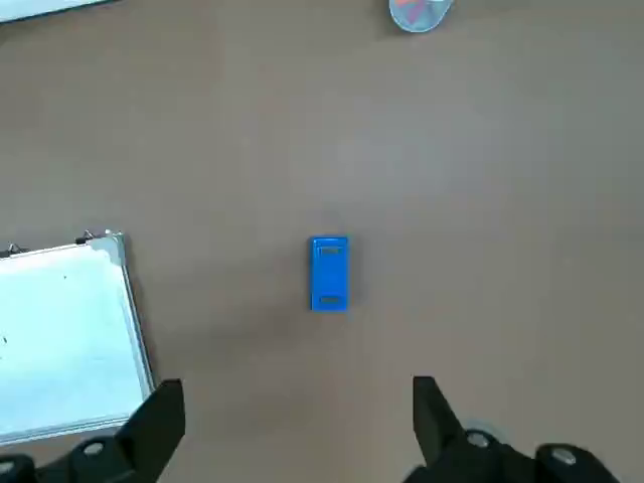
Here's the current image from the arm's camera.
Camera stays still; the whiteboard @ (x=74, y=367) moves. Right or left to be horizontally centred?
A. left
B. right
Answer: B.
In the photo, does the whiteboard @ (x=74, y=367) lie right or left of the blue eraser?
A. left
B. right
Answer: A.
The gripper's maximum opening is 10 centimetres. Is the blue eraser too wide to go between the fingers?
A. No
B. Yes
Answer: A.
